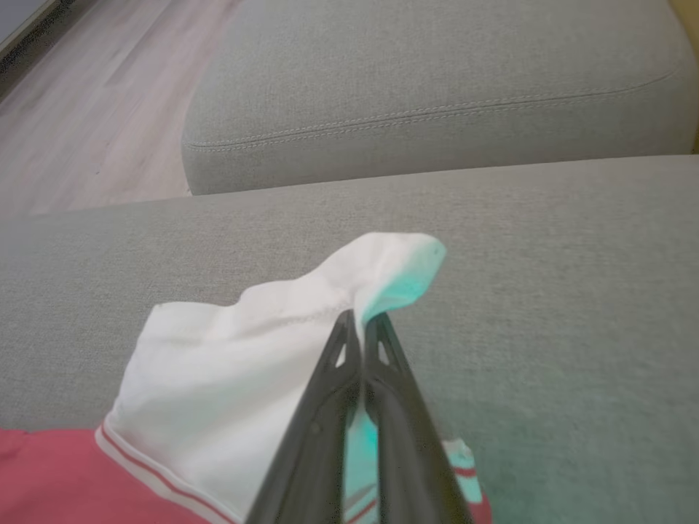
In the real scene, the point at (x=495, y=45) and the point at (x=336, y=188) are separated by 21 cm, point to point.
Relative to the camera, the point at (x=653, y=263) sits at a depth of 17 cm.
The distance from the camera to the point at (x=261, y=362) comes out to 12 cm.
The estimated distance from the point at (x=261, y=362) to the point at (x=52, y=471) is 14 cm.
Looking at the point at (x=52, y=471) and the point at (x=336, y=188), what sits nearer the lens is the point at (x=52, y=471).
By my estimate, the point at (x=495, y=45) is 33 cm from the camera.
The 3D distance between the point at (x=290, y=333) and the point at (x=653, y=263) comes to 18 cm.
